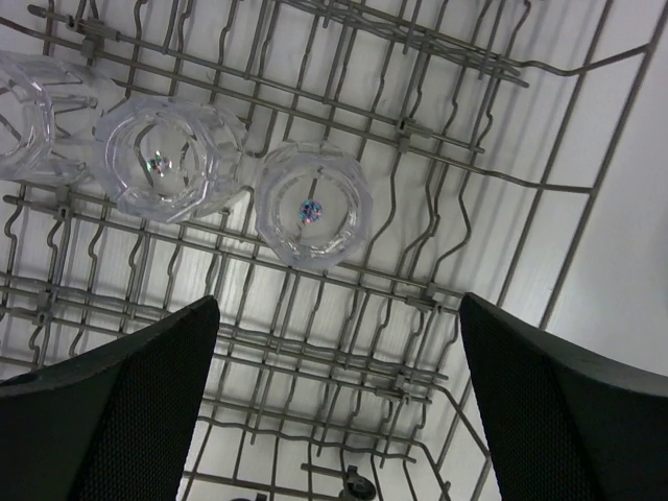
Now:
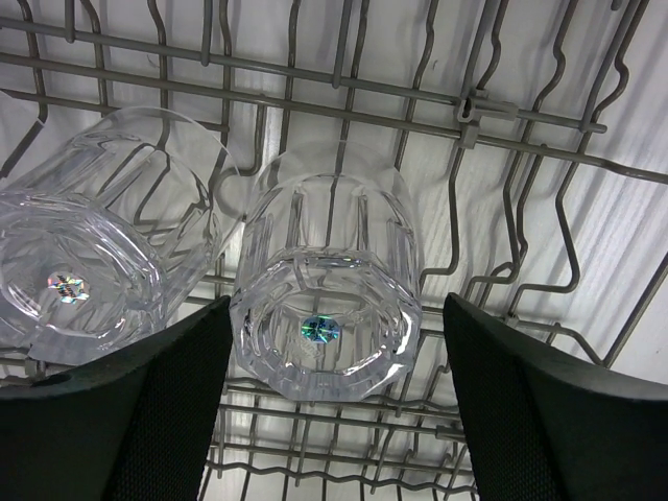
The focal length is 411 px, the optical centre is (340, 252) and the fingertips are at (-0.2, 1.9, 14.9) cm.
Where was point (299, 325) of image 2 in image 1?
[298, 204]
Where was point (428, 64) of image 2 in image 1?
[380, 99]
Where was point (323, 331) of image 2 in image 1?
[312, 213]
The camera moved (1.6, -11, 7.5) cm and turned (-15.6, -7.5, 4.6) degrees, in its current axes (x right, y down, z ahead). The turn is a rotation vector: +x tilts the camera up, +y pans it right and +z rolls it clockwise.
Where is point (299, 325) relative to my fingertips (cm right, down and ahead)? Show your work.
Same point in image 1: (298, 204)
Lens distortion: small
With the camera's turn undone = (298, 204) rotated by (15.6, 7.5, -4.6) degrees = (342, 86)
Shift in y = 86 - 325 = -239 px
Pixels from centre = 86 - 252 = -166 px
Depth = (focal length * move down - pixels from centre * move ahead) / shift = (411 * (-11) - (-166) * 7.5) / (-239) = (-4521 - (-1245)) / (-239) = -3276 / (-239) = 13.7 cm
Right of the camera = (x - centre x) * depth / focal length = (299 - 340) * 13.7 / 411 = -1.4 cm
Down from the camera = (y - centre y) * depth / focal length = (325 - 252) * 13.7 / 411 = 2.4 cm
Offset = (right, down, depth) - fingertips = (-1.4, 2.4, 13.7) - (-0.2, 1.9, 14.9) = (-1.2, 0.5, -1.2) cm
Between the fingers? yes
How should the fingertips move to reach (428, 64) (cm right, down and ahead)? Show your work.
Same point in image 1: (380, 99)
Lens distortion: small
With the camera's turn undone = (380, 99) rotated by (15.6, 7.5, -4.6) degrees = (427, -58)
Shift in y = -58 - 64 = -122 px
Pixels from centre = -58 - 252 = -310 px
Depth = (focal length * move down - pixels from centre * move ahead) / shift = (411 * (-11) - (-310) * 7.5) / (-122) = (-4521 - (-2325)) / (-122) = -2196 / (-122) = 18.0 cm
Right of the camera = (x - centre x) * depth / focal length = (428 - 340) * 18.0 / 411 = 3.9 cm
Down from the camera = (y - centre y) * depth / focal length = (64 - 252) * 18.0 / 411 = -8.2 cm
Offset = (right, down, depth) - fingertips = (3.9, -8.2, 18.0) - (-0.2, 1.9, 14.9) = (4.1, -10.1, 3.1) cm
Between the fingers? no
